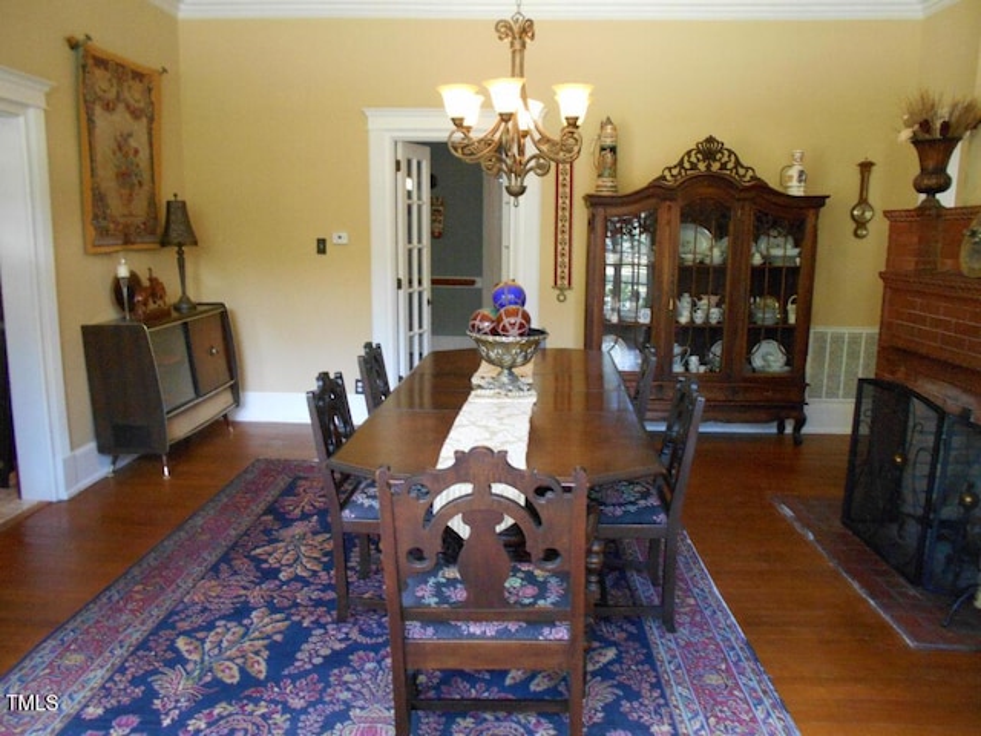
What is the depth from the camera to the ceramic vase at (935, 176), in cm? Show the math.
Edge pixels: (935, 137), (935, 206)
Actual size across the line of sight ≈ 34.5 cm
Size in pixels = 206 − 137 = 69 px
Focal length ≈ 770 px
Distance = focal length × actual size / size in pixels = 770 × 34.5 / 69 = 385.0 cm
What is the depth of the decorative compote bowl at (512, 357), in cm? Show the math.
Edge pixels: (469, 336), (547, 336)
Actual size across the line of sight ≈ 29.3 cm
Size in pixels = 547 − 469 = 78 px
Distance = focal length × actual size / size in pixels = 770 × 29.3 / 78 = 289.2 cm
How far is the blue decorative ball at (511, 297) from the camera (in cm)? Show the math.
Edge pixels: (491, 295), (526, 295)
Actual size across the line of sight ≈ 14.0 cm
Size in pixels = 526 − 491 = 35 px
Distance = focal length × actual size / size in pixels = 770 × 14.0 / 35 = 308.0 cm
